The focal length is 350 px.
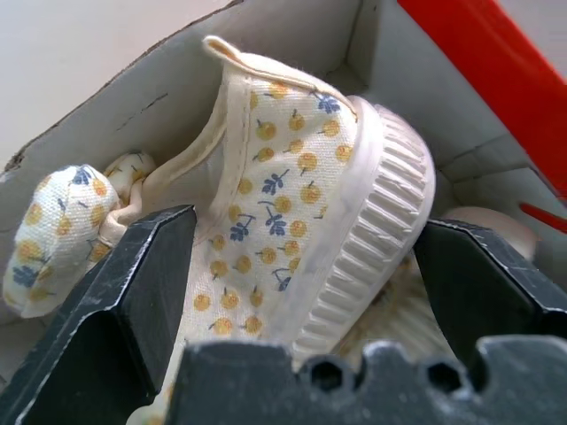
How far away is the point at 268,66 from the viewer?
92 mm

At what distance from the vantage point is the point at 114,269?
2.47 inches

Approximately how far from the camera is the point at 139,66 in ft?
0.311

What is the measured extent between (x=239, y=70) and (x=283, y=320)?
0.068 meters

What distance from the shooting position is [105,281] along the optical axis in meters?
0.061

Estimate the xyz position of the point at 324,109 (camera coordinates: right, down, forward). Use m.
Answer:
(0.011, -0.026, 0.090)

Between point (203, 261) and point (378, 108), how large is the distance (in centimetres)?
7.2

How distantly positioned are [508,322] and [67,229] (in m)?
0.102

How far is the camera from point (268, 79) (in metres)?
0.092

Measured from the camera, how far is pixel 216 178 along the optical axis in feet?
0.356

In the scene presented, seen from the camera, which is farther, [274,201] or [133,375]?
[274,201]

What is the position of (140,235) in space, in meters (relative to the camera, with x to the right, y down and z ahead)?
(-0.029, 0.005, 0.073)

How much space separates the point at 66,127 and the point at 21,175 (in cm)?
1.9

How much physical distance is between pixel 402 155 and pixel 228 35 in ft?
0.205

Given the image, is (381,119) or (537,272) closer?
(537,272)

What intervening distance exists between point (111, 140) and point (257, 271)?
62mm

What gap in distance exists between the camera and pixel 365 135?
0.307 ft

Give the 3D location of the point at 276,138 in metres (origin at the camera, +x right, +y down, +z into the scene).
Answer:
(-0.001, -0.020, 0.095)

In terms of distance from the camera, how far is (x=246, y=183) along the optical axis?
10.2 cm

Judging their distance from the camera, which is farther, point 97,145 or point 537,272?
point 97,145

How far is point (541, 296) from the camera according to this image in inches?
2.38
